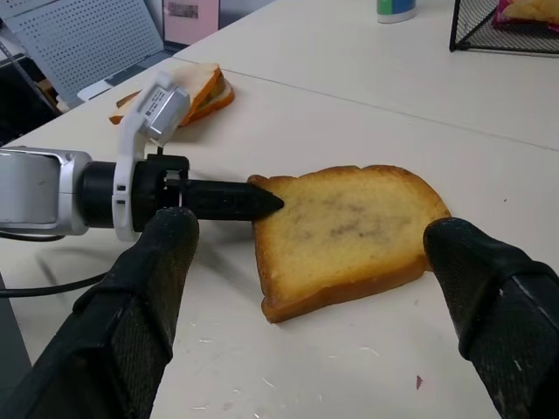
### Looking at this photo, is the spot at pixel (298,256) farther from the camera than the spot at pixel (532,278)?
yes

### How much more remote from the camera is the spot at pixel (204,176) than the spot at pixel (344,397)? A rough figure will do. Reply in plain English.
About 7 in further away.

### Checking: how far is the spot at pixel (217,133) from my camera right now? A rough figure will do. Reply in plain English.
The camera is 16 in from the spot at pixel (217,133).

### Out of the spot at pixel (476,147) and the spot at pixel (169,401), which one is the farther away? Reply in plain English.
Probably the spot at pixel (476,147).

